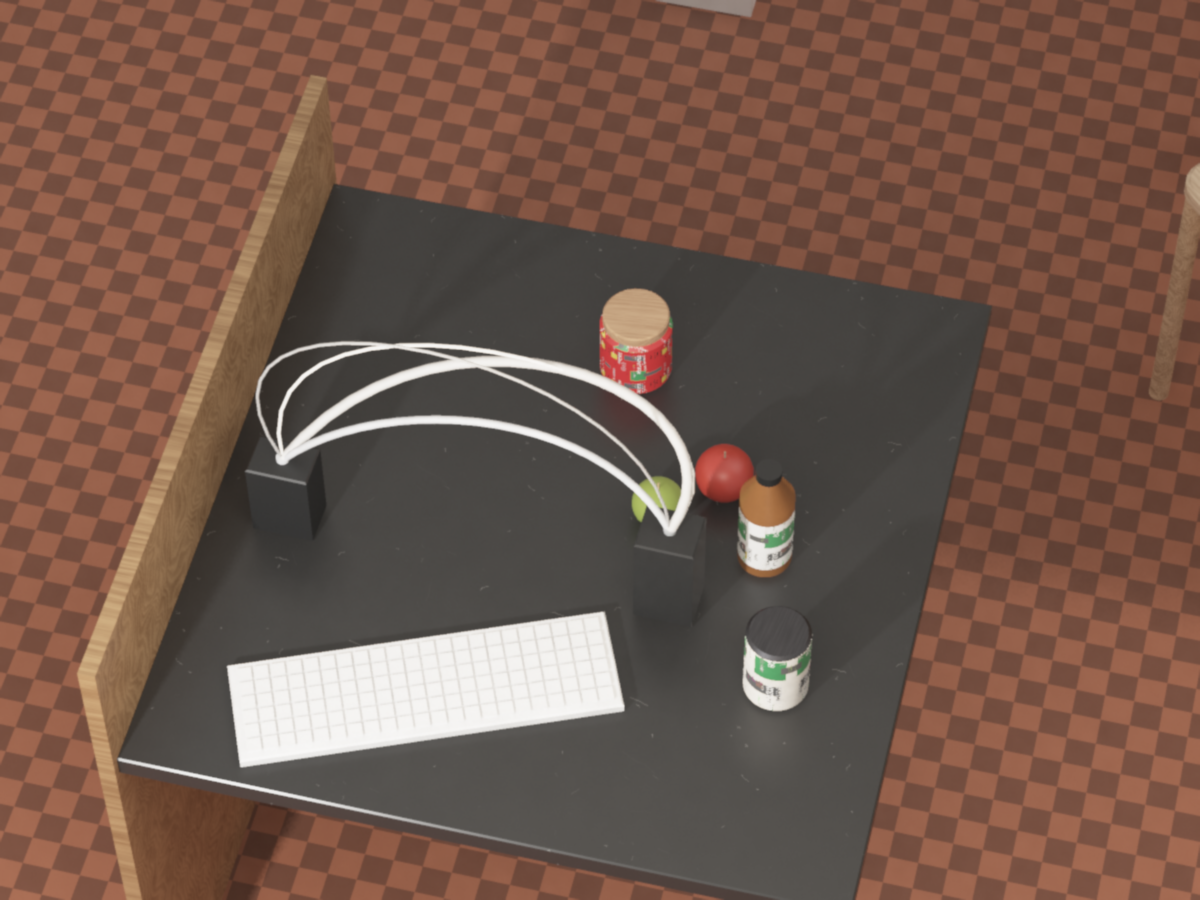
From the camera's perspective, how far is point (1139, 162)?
551.7 cm

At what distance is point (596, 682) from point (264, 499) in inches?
17.48

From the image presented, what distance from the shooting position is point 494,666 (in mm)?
4180

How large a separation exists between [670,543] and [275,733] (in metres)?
0.49

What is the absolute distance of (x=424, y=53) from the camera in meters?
5.66

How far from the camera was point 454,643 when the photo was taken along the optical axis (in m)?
4.20

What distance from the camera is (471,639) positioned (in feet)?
13.79

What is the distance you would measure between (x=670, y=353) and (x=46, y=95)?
1.57 m

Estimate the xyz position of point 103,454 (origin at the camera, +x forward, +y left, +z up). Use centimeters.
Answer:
(520.5, 70.0, -0.6)

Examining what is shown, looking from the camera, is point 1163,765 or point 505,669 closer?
point 505,669

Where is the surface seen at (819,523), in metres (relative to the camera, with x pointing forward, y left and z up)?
(4.317, -0.257, -0.086)

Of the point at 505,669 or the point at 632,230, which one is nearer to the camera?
the point at 505,669

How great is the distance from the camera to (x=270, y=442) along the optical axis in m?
4.25

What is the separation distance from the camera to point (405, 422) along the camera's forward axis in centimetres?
413.7

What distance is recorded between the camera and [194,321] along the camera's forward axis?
534.6 cm

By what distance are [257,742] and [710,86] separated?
1.81m
